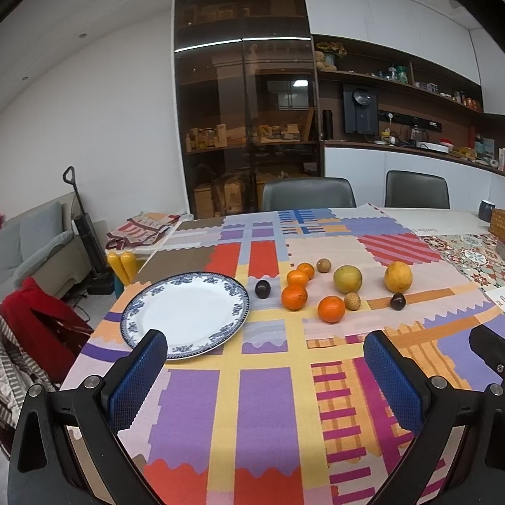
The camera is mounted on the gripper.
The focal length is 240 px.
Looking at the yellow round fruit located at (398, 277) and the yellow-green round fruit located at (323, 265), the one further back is the yellow-green round fruit.
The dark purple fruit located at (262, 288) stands 2.3 cm high.
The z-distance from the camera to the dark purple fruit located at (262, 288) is 39.9 cm.
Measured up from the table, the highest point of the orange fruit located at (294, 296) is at 3.5 cm.
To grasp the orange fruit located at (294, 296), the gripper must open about 4.0 cm.
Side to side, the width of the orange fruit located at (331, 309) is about 4.1 cm.
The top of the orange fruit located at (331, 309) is 3.3 cm above the table.
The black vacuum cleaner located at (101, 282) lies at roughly 175.3 cm from the camera.
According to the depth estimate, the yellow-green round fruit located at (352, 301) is 35.1 cm from the camera.
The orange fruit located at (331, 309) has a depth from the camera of 32.9 cm.
